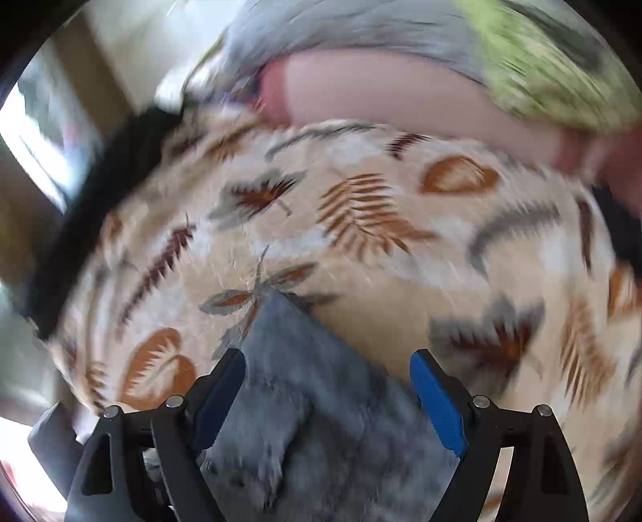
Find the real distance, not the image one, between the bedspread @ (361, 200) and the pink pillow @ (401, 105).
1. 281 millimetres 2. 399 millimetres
1

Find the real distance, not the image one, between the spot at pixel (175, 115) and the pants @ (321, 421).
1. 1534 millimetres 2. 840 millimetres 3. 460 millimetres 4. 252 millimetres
2

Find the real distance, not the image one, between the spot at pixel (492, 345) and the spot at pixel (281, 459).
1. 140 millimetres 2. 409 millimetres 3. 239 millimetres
3

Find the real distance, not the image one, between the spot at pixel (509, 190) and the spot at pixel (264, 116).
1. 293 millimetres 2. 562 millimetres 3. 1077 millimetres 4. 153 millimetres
2

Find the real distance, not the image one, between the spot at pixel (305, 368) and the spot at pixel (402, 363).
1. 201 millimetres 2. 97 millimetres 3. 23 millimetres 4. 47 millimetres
2

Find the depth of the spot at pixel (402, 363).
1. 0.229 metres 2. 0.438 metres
1

